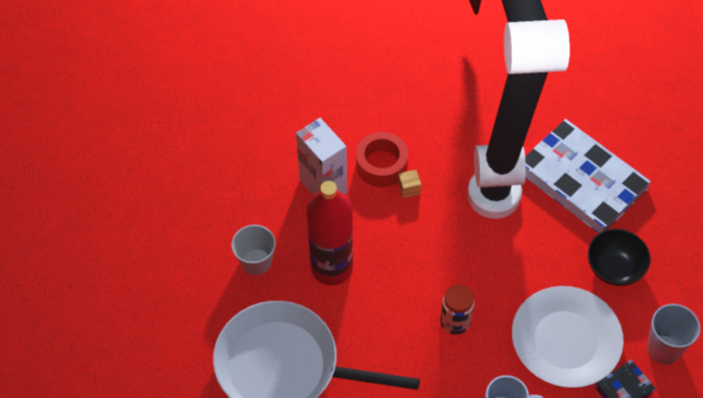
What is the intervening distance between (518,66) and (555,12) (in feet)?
3.019

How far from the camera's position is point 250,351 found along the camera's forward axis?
242.8 centimetres

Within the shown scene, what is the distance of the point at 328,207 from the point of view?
2284mm

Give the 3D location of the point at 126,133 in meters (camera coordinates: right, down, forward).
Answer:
(-0.499, -0.144, 2.704)

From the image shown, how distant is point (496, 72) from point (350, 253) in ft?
2.053

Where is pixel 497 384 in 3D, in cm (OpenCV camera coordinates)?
(27.7, 35.1, 231.5)

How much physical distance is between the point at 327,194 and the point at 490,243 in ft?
1.512

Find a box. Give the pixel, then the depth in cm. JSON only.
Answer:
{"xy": [321, 157], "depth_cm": 245.2}

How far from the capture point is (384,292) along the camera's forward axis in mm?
2499

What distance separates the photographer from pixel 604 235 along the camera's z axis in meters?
2.518

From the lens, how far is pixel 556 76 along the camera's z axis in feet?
9.121

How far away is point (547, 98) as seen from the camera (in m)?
2.749

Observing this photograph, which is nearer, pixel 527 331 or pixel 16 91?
pixel 527 331

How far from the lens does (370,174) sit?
2595 millimetres

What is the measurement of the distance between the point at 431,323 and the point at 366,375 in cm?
19.8

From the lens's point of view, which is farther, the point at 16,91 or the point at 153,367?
the point at 16,91

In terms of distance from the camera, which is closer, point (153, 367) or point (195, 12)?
point (153, 367)

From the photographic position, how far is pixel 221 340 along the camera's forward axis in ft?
7.885
